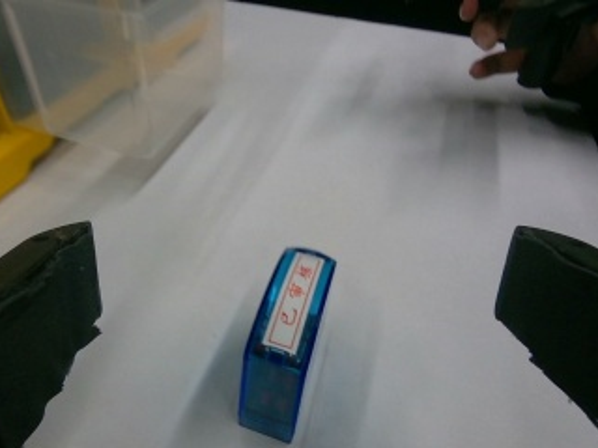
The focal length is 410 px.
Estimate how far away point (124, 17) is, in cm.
17.5
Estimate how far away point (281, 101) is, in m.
0.340
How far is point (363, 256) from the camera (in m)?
0.220
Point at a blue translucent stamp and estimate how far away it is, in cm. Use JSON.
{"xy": [281, 344], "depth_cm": 11.8}
